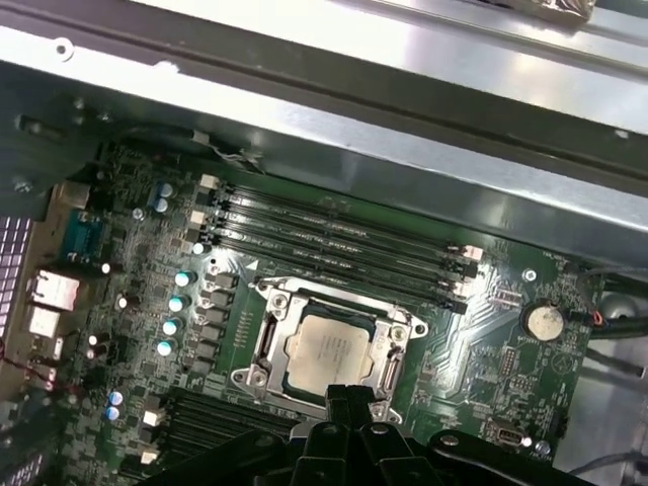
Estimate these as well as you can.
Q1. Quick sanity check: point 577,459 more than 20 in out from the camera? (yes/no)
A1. no

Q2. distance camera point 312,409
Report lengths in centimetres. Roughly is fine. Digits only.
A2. 24

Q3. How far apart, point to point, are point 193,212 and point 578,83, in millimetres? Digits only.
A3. 249

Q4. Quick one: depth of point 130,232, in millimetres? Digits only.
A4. 239

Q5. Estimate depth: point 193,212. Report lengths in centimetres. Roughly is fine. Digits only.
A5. 22

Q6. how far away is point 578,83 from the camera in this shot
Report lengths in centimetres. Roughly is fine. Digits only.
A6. 25

